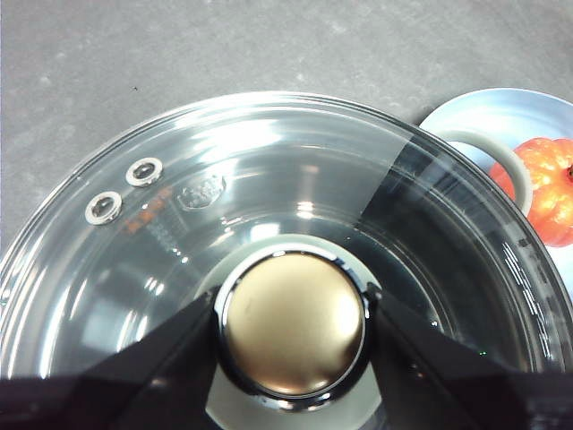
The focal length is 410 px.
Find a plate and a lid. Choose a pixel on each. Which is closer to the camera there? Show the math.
Plate: at (516, 116), depth ≈ 37.8 cm
Lid: at (227, 178), depth ≈ 18.8 cm
Comparison: 18.8 < 37.8
Answer: lid
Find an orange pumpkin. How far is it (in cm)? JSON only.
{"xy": [548, 159], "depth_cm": 30.2}
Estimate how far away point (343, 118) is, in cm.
18.9
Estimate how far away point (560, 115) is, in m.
0.372
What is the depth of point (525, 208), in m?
0.220
